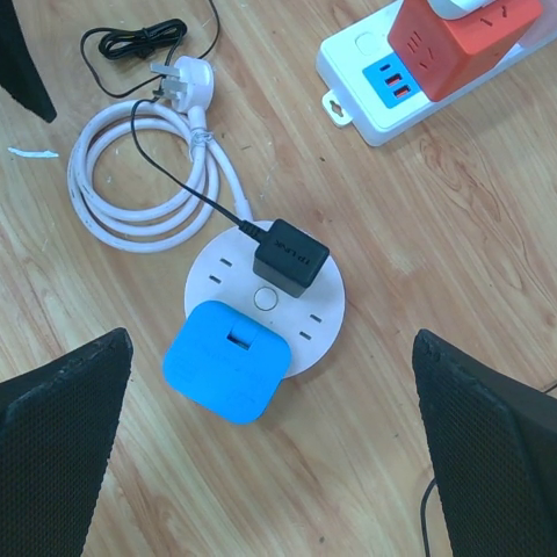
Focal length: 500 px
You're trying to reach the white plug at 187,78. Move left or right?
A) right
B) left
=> B
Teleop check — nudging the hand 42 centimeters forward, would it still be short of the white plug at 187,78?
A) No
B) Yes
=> A
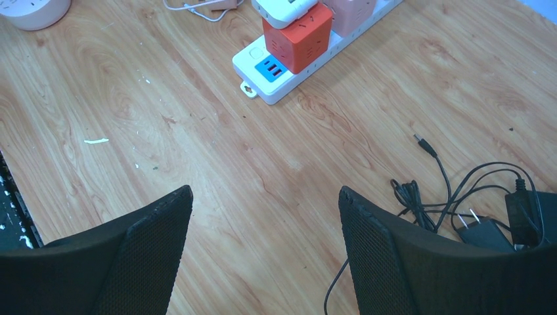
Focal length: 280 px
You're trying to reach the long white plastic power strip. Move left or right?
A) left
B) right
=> A
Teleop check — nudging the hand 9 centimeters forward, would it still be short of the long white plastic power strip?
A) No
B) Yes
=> B
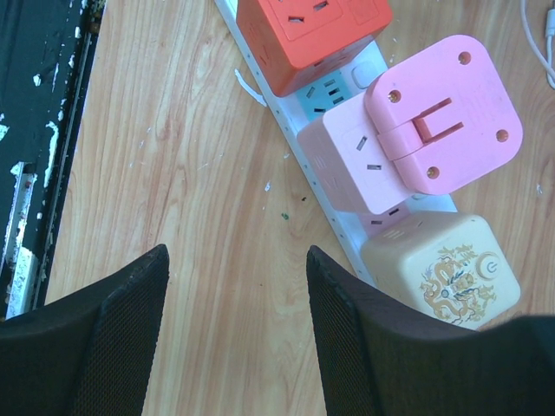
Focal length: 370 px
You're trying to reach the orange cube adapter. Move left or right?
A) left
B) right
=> B
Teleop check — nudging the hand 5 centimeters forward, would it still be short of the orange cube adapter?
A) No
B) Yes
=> B
